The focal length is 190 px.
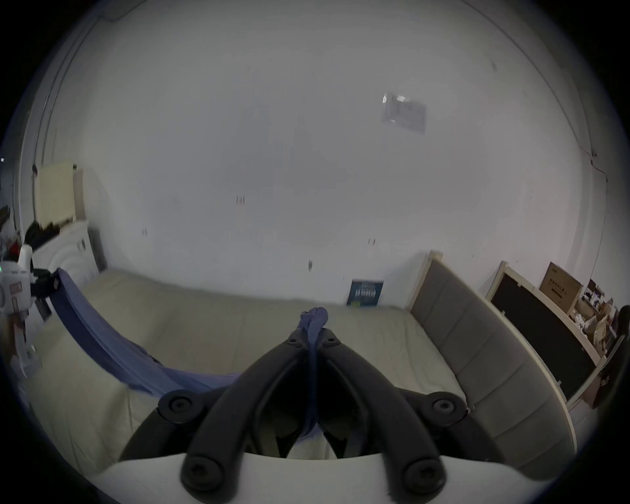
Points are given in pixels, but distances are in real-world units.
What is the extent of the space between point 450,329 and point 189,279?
4.438ft

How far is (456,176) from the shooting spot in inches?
28.49

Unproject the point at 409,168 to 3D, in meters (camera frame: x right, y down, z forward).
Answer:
(0.433, -0.381, 0.725)

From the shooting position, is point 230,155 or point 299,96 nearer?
point 299,96

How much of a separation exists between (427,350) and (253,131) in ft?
3.771

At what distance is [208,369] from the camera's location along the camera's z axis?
444 millimetres

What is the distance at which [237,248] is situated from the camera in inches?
34.28

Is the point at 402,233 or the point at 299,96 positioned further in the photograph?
the point at 402,233

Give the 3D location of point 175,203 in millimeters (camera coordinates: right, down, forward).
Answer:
(-716, -250, 760)

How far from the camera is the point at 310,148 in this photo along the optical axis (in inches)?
27.30

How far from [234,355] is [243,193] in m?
0.655

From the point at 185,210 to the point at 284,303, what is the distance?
26.76 inches

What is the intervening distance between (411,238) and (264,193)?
29.18 inches

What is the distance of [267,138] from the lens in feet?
2.191

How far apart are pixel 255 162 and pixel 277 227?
12.12 inches

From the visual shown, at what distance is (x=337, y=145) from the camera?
0.689m

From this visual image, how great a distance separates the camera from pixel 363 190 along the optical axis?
0.771 meters

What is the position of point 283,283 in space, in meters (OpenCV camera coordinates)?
(-0.163, 0.162, 0.955)

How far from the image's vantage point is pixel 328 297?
0.970 meters

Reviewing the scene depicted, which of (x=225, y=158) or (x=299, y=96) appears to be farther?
(x=225, y=158)

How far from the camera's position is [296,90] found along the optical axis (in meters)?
0.579
